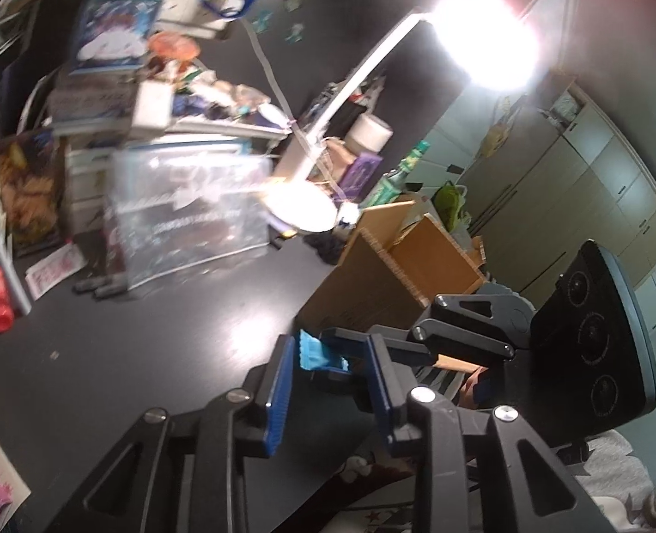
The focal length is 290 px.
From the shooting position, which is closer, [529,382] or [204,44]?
[529,382]

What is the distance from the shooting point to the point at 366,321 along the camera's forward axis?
288 millimetres

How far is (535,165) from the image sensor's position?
6.532 feet

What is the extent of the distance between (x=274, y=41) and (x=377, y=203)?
15.57 inches

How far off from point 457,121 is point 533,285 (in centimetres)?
205.3

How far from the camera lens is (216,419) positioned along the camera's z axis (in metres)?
0.068

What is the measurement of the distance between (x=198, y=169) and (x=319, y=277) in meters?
0.253

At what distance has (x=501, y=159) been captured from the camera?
2196 mm

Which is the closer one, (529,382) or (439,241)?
(529,382)

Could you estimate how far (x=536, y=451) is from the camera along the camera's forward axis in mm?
50

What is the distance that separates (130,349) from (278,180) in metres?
0.393

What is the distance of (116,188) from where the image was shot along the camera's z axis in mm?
219

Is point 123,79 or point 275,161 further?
point 275,161

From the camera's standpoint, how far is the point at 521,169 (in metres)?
2.090

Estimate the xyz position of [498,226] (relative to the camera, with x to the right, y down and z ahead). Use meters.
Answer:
(1.660, -0.394, 2.387)

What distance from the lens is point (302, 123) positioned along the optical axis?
21.86 inches

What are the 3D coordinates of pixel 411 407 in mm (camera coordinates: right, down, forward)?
(25, 43, 76)
